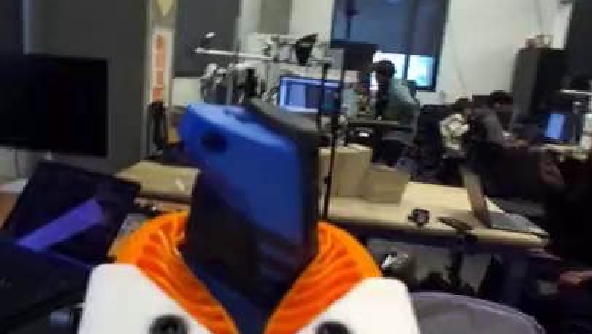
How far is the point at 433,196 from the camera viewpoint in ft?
8.252

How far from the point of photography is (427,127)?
5735 mm

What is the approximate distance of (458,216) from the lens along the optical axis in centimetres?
220.8

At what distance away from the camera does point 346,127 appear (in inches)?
145.55

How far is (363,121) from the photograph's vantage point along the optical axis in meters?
3.749

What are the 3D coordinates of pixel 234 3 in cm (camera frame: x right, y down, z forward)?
(-60.5, -157.5, 515.0)

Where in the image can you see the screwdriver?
(248, 197)

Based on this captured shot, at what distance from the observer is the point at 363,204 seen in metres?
2.229

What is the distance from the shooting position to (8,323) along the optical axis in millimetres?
764

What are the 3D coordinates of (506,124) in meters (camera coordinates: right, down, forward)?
(1.997, -0.402, 5.361)

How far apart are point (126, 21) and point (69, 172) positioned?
183.1cm

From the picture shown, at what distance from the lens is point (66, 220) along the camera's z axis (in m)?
1.046

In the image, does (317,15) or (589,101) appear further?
(317,15)

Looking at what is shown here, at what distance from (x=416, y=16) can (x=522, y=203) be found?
2.776m

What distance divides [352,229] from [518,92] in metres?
4.712

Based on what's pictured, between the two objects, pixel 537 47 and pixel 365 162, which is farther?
pixel 537 47

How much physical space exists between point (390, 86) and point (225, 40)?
1.597m

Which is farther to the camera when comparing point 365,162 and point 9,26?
point 9,26
